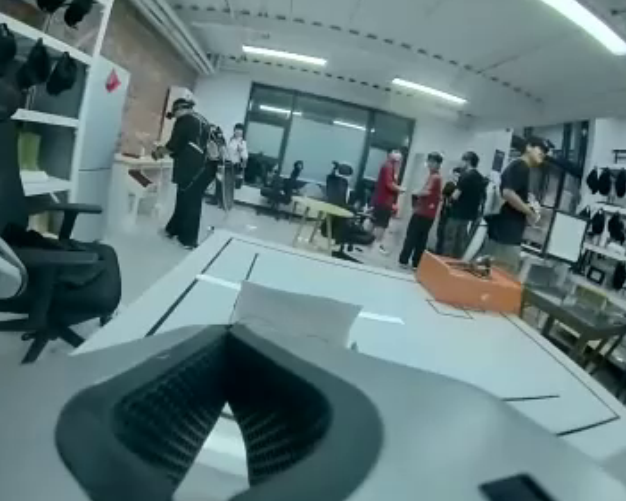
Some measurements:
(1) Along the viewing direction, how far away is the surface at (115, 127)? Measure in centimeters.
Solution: 156.1cm
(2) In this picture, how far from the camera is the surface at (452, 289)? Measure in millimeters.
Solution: 639mm
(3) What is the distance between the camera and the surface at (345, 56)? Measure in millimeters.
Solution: 3479mm
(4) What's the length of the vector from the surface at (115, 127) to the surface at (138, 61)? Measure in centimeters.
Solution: 157.5cm
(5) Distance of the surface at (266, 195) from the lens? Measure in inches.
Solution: 187.5in
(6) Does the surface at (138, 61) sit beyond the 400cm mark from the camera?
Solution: no
